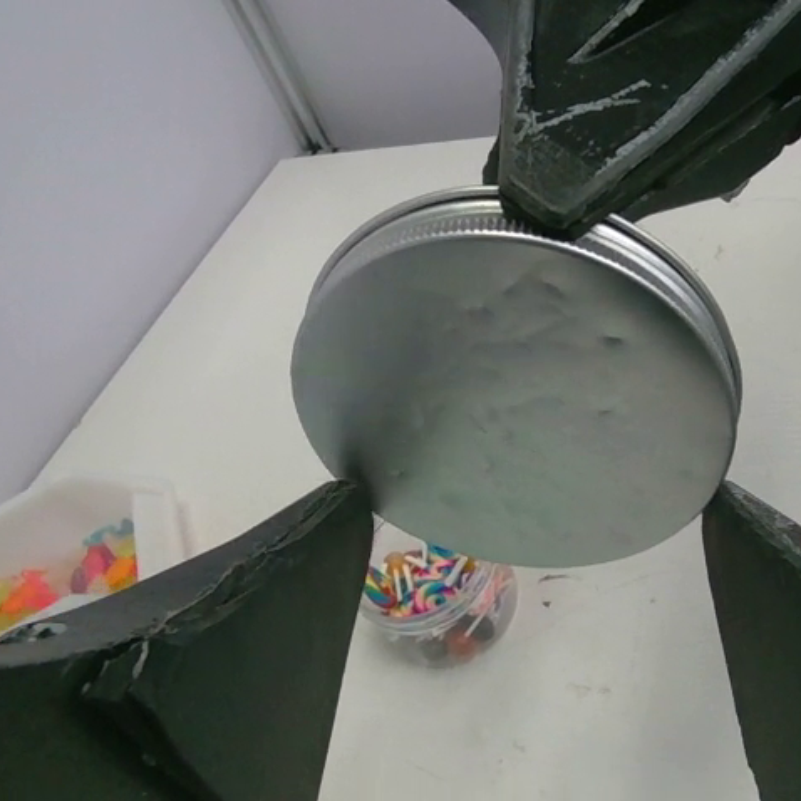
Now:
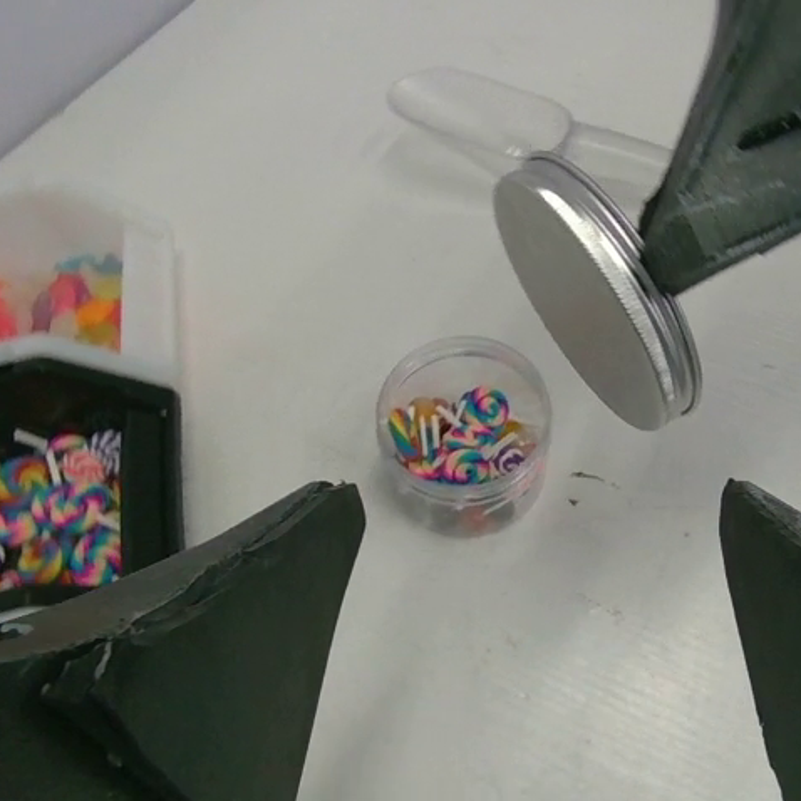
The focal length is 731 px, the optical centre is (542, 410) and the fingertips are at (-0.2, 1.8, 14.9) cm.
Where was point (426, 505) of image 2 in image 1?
[415, 643]
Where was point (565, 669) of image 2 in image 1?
[571, 757]
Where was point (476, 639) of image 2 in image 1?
[487, 753]
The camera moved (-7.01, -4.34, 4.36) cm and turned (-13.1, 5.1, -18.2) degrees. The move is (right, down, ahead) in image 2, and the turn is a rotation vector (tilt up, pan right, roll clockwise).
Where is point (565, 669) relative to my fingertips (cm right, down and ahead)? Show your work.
Same point in image 1: (571, 757)
Lens distortion: small
With the camera's turn undone = (571, 757) rotated by (13.1, -5.1, 18.2) degrees = (430, 556)
Disparity in x = 430 - 565 = -135 px
Pixels from centre = 430 - 542 = -112 px
Depth = (focal length * move right - pixels from centre * move ahead) / disparity = (731 * (-7.01) - (-112) * 4.36) / (-135) = (-5124.31 - (-488.32)) / (-135) = -4635.99 / (-135) = 34.3 cm
Right of the camera = (x - centre x) * depth / focal length = (565 - 542) * 34.3 / 731 = 1.1 cm
Down from the camera = (y - centre y) * depth / focal length = (669 - 410) * 34.3 / 731 = 12.2 cm
From the fingertips = (right, down, depth) - fingertips = (1.1, 12.2, 34.3) - (-0.2, 1.8, 14.9) = (1.3, 10.4, 19.4) cm
Between the fingers? no
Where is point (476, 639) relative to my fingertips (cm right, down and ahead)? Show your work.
Same point in image 1: (487, 753)
Lens distortion: small
With the camera's turn undone = (487, 753) rotated by (13.1, -5.1, 18.2) degrees = (354, 531)
Disparity in x = 354 - 476 = -122 px
Pixels from centre = 354 - 542 = -188 px
Depth = (focal length * move right - pixels from centre * move ahead) / disparity = (731 * (-7.01) - (-188) * 4.36) / (-122) = (-5124.31 - (-819.68)) / (-122) = -4304.63 / (-122) = 35.3 cm
Right of the camera = (x - centre x) * depth / focal length = (476 - 542) * 35.3 / 731 = -3.2 cm
Down from the camera = (y - centre y) * depth / focal length = (639 - 410) * 35.3 / 731 = 11.1 cm
From the fingertips = (right, down, depth) - fingertips = (-3.2, 11.1, 35.3) - (-0.2, 1.8, 14.9) = (-3.0, 9.3, 20.4) cm
Between the fingers? no
